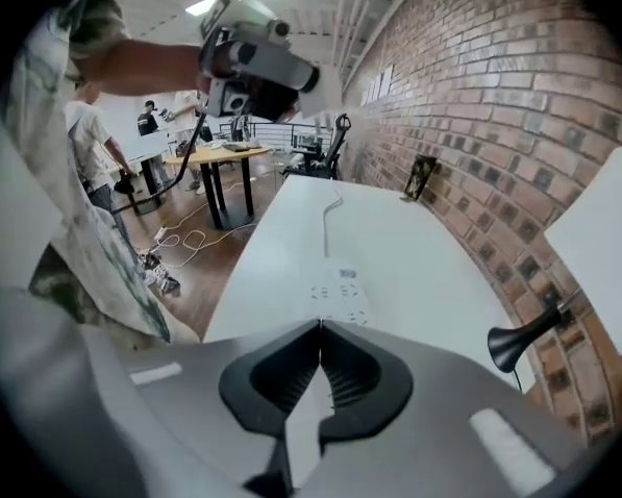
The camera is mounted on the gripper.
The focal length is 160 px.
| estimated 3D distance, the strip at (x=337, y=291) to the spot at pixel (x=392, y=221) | 32.2 cm |
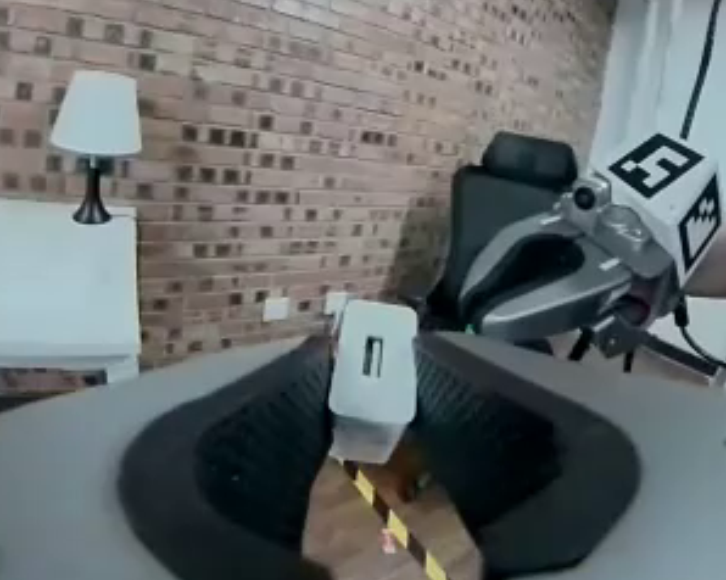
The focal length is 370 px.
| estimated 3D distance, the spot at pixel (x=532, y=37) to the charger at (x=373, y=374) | 198.1 cm |
